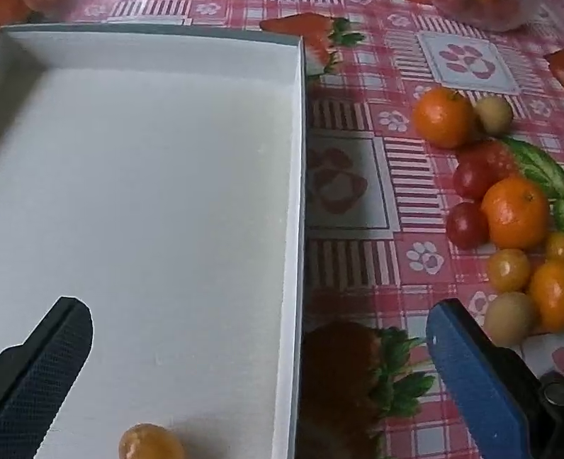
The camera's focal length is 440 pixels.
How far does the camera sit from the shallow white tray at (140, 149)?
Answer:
Depth: 23.0 centimetres.
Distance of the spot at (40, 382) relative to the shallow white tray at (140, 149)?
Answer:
approx 17.2 centimetres
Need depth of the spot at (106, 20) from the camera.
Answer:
Roughly 30.3 centimetres.
